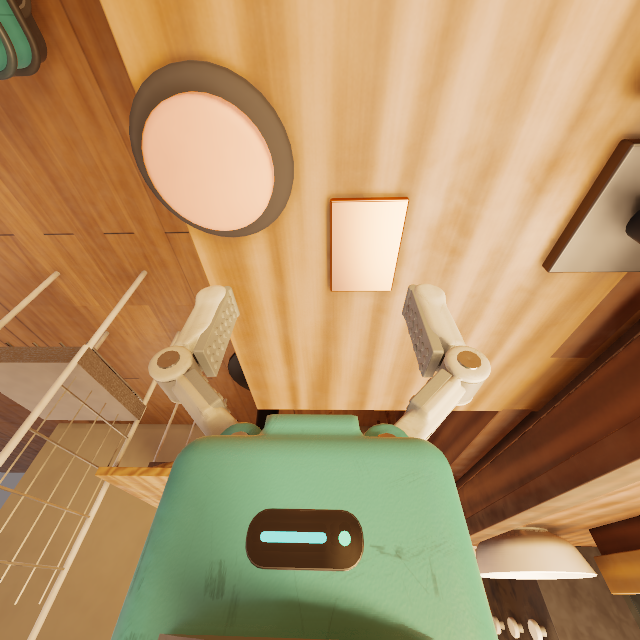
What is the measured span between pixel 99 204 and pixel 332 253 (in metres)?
1.275

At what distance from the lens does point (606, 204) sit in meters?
0.206

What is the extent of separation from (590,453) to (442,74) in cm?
40.2

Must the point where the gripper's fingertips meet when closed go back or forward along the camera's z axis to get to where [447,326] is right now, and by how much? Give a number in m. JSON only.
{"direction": "back", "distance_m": 0.024}

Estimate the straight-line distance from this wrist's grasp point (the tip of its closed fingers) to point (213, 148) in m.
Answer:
0.129

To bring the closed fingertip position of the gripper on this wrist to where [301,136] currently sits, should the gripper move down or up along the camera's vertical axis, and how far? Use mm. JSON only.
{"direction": "up", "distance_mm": 113}

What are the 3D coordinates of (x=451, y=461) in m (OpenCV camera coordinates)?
(0.293, 0.316, 0.639)

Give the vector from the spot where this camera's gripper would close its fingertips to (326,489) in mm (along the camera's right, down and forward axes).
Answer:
(1, 40, -68)

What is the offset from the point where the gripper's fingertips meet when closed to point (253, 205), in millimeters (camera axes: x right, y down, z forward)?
(-47, -71, 81)

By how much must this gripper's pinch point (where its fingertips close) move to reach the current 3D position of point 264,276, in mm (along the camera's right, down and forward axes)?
(-53, -32, 155)

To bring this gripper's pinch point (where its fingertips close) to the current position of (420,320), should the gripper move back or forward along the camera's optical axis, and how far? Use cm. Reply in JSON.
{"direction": "back", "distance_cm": 1.9}

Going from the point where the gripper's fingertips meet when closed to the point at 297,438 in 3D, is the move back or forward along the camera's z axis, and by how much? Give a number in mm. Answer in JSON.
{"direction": "back", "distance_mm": 59}

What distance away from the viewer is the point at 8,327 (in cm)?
163.5

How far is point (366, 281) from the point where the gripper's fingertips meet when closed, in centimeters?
15.7

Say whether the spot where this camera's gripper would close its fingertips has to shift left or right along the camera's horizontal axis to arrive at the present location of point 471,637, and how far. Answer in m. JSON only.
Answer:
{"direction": "right", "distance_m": 0.021}

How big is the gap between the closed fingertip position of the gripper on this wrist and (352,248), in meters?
0.137

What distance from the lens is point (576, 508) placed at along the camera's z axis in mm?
530

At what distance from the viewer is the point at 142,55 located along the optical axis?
0.164m

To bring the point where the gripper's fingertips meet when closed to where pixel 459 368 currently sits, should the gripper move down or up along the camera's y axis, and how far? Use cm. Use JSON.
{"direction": "down", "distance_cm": 2.3}

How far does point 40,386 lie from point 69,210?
27.00 inches
